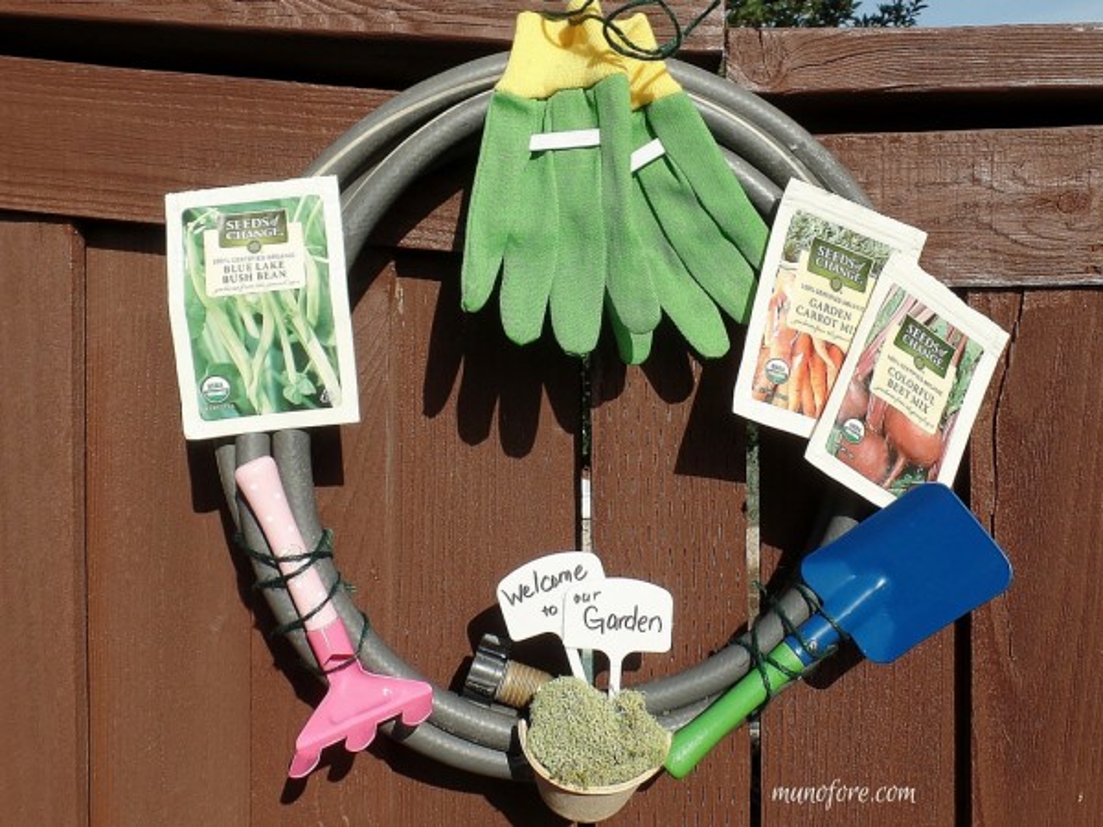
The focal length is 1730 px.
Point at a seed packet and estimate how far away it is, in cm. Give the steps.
Pixel: (260, 307)
Opposite edges: (252, 184), (269, 429)
Span in pixels = √((269 − 252)² + (429 − 184)²) = 246 px
Physical span ≈ 12.2 cm
Depth = focal length × physical span / span in pixels = 1730 × 12.2 / 246 = 85.8 cm
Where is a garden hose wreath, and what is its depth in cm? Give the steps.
Pixel: (366, 199)
Opposite edges: (432, 756), (670, 61)
Span in pixels = √((670 − 432)² + (756 − 61)²) = 735 px
Physical span ≈ 36.7 cm
Depth = focal length × physical span / span in pixels = 1730 × 36.7 / 735 = 86.4 cm
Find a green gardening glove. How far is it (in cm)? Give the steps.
Pixel: (557, 193)
Opposite edges: (554, 21), (568, 351)
Span in pixels = √((568 − 554)² + (351 − 21)²) = 330 px
Physical span ≈ 16.3 cm
Depth = focal length × physical span / span in pixels = 1730 × 16.3 / 330 = 85.5 cm
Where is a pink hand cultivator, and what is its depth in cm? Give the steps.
Pixel: (328, 640)
Opposite edges: (254, 460), (368, 743)
Span in pixels = √((368 − 254)² + (743 − 460)²) = 305 px
Physical span ≈ 15.2 cm
Depth = focal length × physical span / span in pixels = 1730 × 15.2 / 305 = 86.2 cm
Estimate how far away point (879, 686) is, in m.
0.94
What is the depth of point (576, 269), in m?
0.85
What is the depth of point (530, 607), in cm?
87.6
